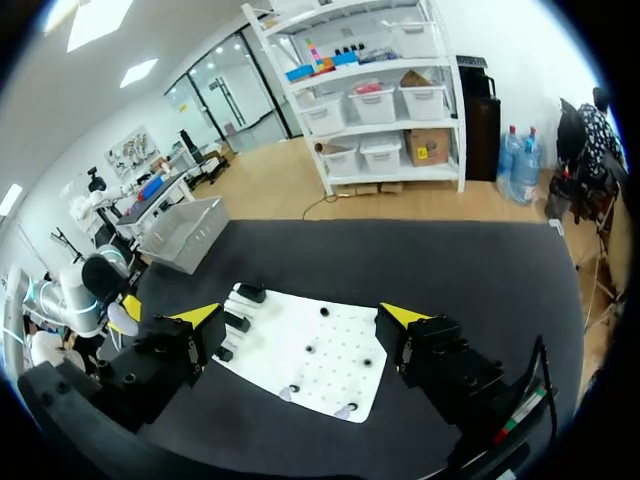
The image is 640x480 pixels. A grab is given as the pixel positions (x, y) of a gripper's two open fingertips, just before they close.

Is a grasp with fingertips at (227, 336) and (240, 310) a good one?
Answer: No

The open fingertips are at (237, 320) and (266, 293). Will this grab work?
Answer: No

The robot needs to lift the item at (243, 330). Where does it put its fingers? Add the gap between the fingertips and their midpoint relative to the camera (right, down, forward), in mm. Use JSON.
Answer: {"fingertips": [[243, 343], [256, 314]], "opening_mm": 54, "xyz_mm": [-93, 153, 306]}

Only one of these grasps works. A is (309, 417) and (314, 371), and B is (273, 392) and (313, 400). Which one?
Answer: B

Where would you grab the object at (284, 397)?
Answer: [[277, 390], [309, 395]]

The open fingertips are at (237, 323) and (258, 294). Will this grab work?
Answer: No

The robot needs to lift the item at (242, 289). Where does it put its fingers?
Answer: [[248, 306], [260, 285]]

